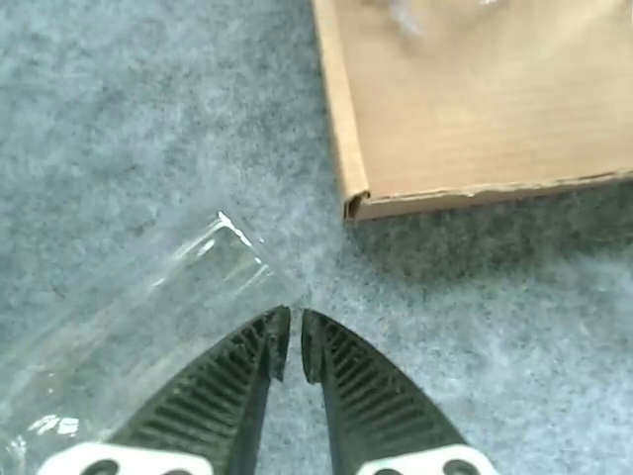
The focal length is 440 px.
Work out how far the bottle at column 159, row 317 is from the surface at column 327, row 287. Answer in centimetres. 5.6 centimetres
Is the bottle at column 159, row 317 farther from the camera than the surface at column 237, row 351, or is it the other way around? The bottle at column 159, row 317
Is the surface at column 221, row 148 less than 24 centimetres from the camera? Yep
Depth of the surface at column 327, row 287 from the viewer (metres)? 0.147 metres
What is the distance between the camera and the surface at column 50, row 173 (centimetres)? 15.2 centimetres
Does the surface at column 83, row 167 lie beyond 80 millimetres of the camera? Yep
